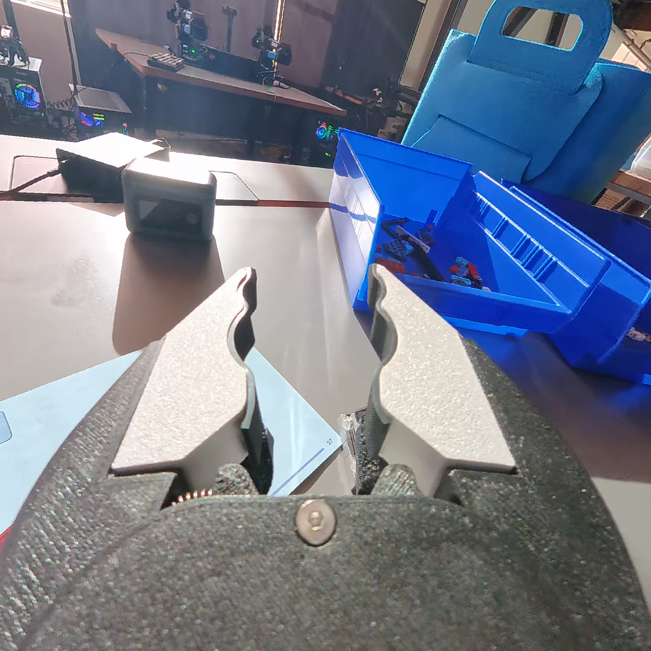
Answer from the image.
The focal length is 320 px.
Can you tell if the bright blue plastic bin seen at (421, 251) is closer to the camera than the surface at (68, 619)? Write 1 for yes and 0 for no. -> 0
So how far away from us is the lighter blue felt bag seen at (534, 92) in this picture? I need it in cm. Round it. -> roughly 45 centimeters
Guess how far the surface at (613, 531) is from the lens. I need it in cm. Round it. -> roughly 6 centimeters
